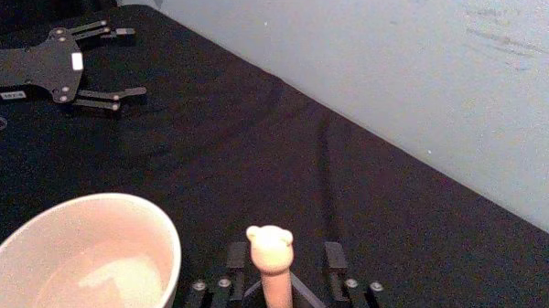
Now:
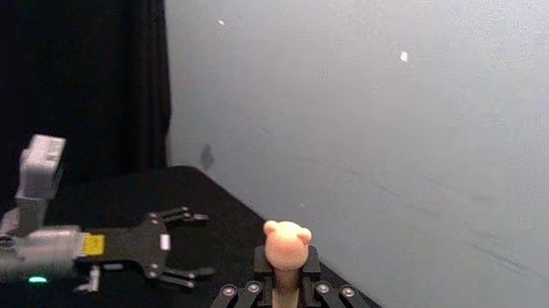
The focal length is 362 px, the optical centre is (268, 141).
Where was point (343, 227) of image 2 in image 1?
[315, 42]
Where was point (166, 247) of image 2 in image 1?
[79, 67]
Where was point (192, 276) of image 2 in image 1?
[117, 98]
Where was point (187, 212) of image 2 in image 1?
[106, 27]
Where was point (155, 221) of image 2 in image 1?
[62, 39]
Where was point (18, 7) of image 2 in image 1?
out of view
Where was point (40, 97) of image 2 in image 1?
out of view
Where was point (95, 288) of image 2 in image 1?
out of view
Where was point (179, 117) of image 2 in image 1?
out of view
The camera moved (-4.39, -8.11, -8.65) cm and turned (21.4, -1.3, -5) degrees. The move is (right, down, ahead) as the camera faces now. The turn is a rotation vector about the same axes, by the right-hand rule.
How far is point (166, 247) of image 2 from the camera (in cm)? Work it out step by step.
Match in image 1: (79, 67)
Lens distortion: small
Corrected for the turn = (79, 67) rotated by (-21.4, 1.3, 5) degrees = (93, 188)
Parallax in x = 93 - 166 = -73 px
Pixels from centre = 93 - 268 = -175 px
Depth = (focal length × move right - pixels from centre × move ahead) / parallax = (362 × (-4.39) - (-175) × (-8.65)) / (-73) = (-1589.18 - 1513.75) / (-73) = -3102.93 / (-73) = 42.5 cm
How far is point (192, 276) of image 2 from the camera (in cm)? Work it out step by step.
Match in image 1: (117, 98)
Lens distortion: small
Corrected for the turn = (117, 98) rotated by (-21.4, 1.3, 5) degrees = (122, 222)
Parallax in x = 122 - 192 = -70 px
Pixels from centre = 122 - 268 = -146 px
Depth = (focal length × move right - pixels from centre × move ahead) / parallax = (362 × (-4.39) - (-146) × (-8.65)) / (-70) = (-1589.18 - 1262.9) / (-70) = -2852.08 / (-70) = 40.7 cm
